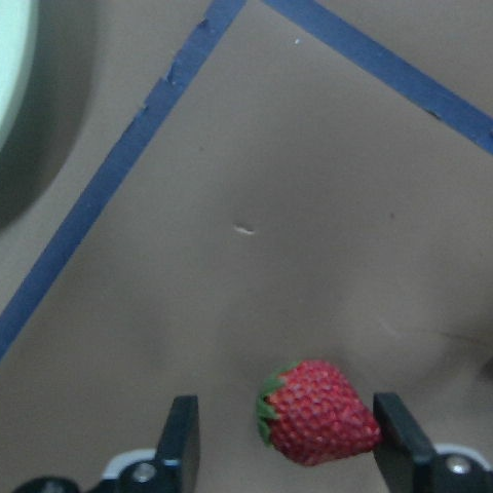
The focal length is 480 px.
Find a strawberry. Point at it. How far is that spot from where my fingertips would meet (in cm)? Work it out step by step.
Where the fingertips would meet: at (285, 419), depth ≈ 16.0 cm
Strawberry: at (314, 418), depth ≈ 14.0 cm
Forward = object depth - fingertip depth = 14.0 - 16.0 = -2.0 cm
Right of the fingertips ≈ 0.7 cm
Down from the fingertips ≈ -0.8 cm
Distance = √(forward² + right² + down²) = √((-2.0)² + 0.7² + (-0.8)²) = 2.3 cm
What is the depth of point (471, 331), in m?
0.159
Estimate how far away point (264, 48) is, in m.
0.165
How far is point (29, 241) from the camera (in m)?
0.171
